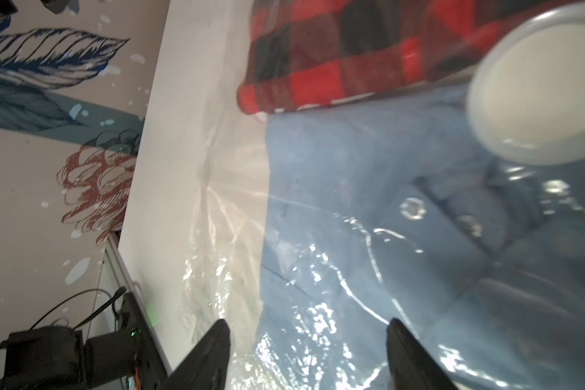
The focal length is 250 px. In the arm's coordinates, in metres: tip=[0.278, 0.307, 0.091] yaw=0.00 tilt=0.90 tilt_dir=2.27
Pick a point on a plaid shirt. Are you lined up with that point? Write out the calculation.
Plaid shirt: at (353, 34)
Where the gripper would land, going straight down: (372, 301)
Error right in the image ≈ 0.004 m
Error up in the image ≈ 0.146 m
Image right, in the arm's axes = (cos(yaw), sin(yaw)) = (cos(0.00), sin(0.00)) = (1.000, 0.000)
Image up, in the arm's axes = (-sin(yaw), cos(yaw)) = (0.000, 1.000)
Move = error right × image right + error up × image up = 0.004 × (1.000, 0.000) + 0.146 × (0.000, 1.000) = (0.004, 0.146) m
Target = tip + move = (0.278, 0.307) + (0.004, 0.146) = (0.282, 0.453) m
Length of the move = √(0.004² + 0.146²) = 0.146 m
Lined up (within 0.02 m)? 0.146 ≥ 0.02, so no
